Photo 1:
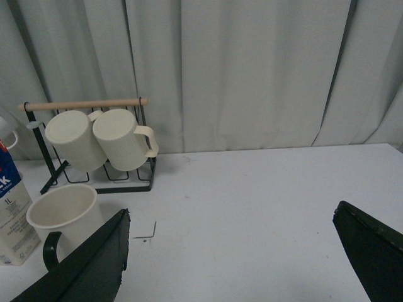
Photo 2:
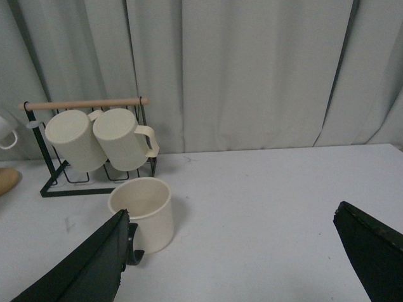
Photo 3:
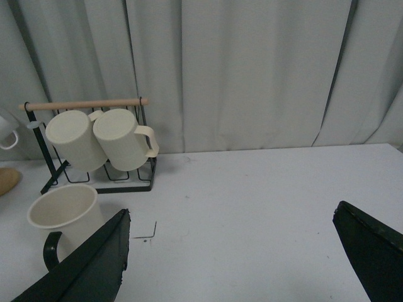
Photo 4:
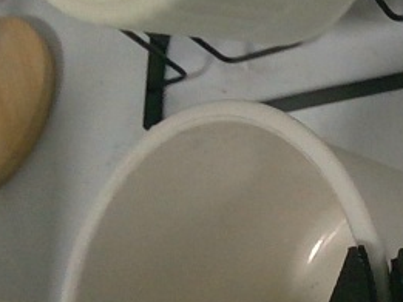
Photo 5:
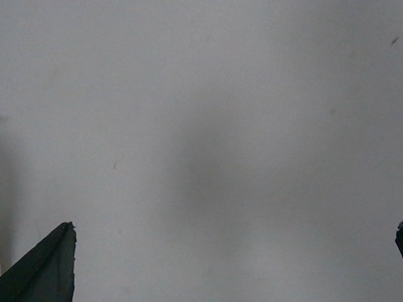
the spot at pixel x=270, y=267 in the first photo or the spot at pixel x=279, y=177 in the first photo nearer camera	The spot at pixel x=270, y=267 in the first photo.
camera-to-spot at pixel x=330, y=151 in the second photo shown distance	64 cm.
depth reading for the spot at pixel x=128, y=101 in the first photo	48 cm.
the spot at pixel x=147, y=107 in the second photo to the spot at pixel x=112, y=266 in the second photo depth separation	47 cm.
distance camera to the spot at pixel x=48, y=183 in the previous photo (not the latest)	37 cm.
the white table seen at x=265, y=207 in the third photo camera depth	47 cm.
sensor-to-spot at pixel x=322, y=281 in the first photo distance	34 cm.
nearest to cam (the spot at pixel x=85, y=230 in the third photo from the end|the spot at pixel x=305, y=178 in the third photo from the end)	The spot at pixel x=85, y=230 in the third photo from the end.
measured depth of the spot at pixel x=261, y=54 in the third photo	50 cm.
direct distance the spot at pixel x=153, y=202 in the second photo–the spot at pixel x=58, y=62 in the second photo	34 cm.
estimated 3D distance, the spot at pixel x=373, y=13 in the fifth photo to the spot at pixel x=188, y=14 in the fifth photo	12 cm.
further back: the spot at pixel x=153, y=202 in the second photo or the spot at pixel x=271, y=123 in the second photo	The spot at pixel x=271, y=123 in the second photo.
